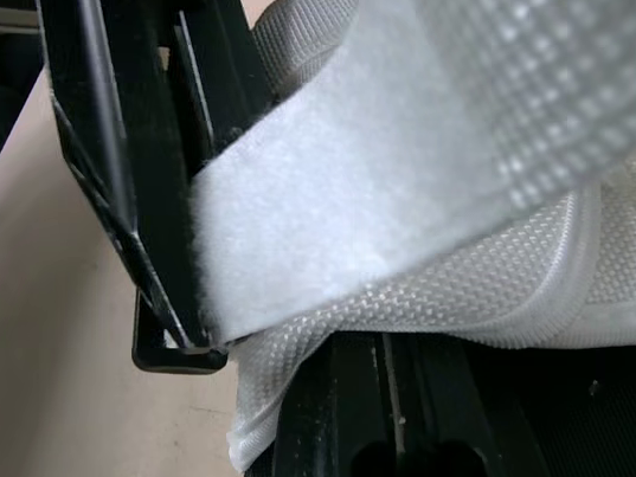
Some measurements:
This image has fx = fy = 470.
[INFO] depth of the spot at (x=206, y=244): 6.1 cm
[INFO] sensor-to-spot at (x=114, y=64) distance: 6.5 cm
[INFO] spatial distance the spot at (x=206, y=244) to the spot at (x=106, y=31): 3.3 cm
[INFO] sensor-to-spot at (x=245, y=444) distance: 7.1 cm
[INFO] the spot at (x=245, y=444) / the spot at (x=484, y=86) distance: 6.2 cm
[INFO] the spot at (x=114, y=64) / the spot at (x=229, y=17) distance: 2.2 cm
